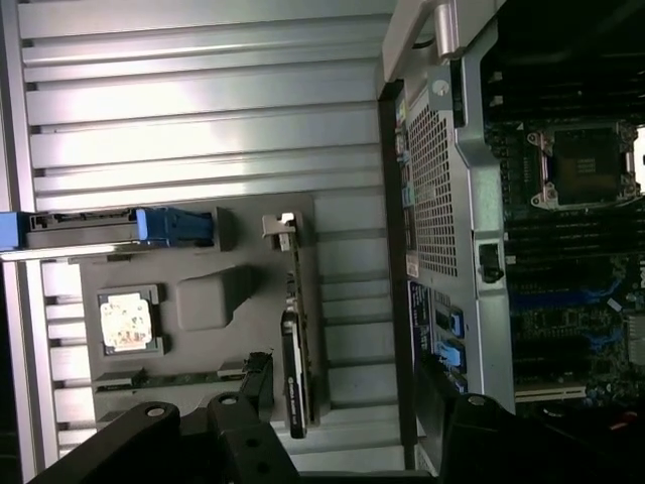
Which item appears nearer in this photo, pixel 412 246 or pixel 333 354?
pixel 412 246

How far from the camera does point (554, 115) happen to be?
0.348 meters

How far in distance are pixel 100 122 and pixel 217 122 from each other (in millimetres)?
110

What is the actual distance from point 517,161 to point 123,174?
35.9cm

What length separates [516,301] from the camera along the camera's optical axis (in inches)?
13.82

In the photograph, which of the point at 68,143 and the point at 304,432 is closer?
the point at 304,432

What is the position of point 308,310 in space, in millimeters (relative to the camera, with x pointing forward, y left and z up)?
(366, 12, -58)

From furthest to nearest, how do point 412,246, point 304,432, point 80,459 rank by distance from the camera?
point 412,246
point 304,432
point 80,459

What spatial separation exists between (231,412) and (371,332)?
0.937 ft

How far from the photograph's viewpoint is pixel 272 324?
0.367 m

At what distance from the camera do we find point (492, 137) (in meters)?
0.348

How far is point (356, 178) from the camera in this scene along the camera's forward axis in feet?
1.207

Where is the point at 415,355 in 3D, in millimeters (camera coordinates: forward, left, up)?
(356, -85, -97)

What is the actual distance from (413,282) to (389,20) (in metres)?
0.242

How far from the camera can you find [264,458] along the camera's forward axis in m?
0.077

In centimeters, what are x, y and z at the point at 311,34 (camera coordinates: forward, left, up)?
(36.4, 0.9, 19.6)

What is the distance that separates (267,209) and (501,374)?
0.779 ft

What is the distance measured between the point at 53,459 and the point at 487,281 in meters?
0.422

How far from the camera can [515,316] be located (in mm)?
353

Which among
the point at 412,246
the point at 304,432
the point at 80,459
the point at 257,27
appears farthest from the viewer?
the point at 257,27

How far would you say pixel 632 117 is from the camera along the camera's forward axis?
34.8 centimetres

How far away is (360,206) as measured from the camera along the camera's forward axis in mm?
369

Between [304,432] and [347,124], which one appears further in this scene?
[347,124]
